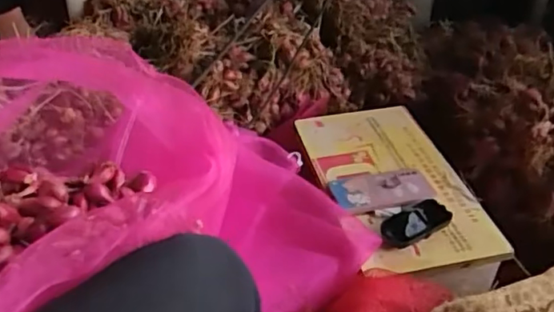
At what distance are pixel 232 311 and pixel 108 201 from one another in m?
0.257

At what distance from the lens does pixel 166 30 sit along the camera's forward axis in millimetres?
1238

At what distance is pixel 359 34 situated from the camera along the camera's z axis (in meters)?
1.452

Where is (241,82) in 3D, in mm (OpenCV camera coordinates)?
(-77, -159, 1167)

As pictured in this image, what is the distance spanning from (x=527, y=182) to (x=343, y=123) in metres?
0.347

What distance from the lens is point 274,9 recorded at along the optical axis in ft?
4.771

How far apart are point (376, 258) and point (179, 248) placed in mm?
477

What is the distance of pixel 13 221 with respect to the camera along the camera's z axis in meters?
0.561

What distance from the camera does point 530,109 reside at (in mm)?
1057

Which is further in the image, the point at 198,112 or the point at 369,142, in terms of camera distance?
the point at 369,142

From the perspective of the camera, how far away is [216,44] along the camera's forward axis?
124.9 cm

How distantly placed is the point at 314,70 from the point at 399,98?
8.09 inches

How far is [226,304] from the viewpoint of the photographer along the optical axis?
42.3 cm

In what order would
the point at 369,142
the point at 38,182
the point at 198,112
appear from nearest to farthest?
the point at 198,112
the point at 38,182
the point at 369,142

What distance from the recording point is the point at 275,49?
1.206 metres

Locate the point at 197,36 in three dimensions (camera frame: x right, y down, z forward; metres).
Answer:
(-0.174, -0.262, 1.182)

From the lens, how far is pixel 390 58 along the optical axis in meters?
1.322

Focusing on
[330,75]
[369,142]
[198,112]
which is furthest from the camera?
[330,75]

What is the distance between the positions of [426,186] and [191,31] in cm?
58.8

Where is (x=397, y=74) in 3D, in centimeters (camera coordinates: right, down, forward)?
(27.6, -18.7, 127.9)

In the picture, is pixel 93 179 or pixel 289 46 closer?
pixel 93 179

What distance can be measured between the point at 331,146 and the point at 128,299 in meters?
0.705

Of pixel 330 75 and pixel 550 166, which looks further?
pixel 330 75
